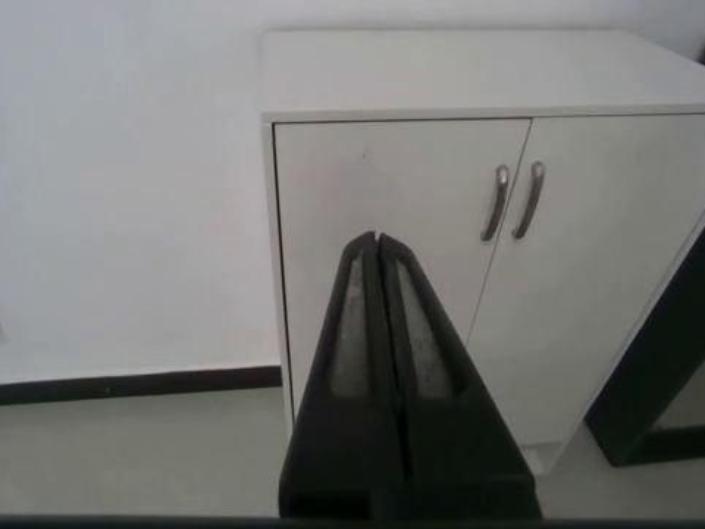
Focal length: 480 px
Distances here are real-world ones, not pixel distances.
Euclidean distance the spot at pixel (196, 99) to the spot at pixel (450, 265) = 0.417 m
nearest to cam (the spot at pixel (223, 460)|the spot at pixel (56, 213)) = The spot at pixel (56, 213)
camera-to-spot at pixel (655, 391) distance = 0.841 m
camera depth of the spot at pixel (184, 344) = 0.959 m
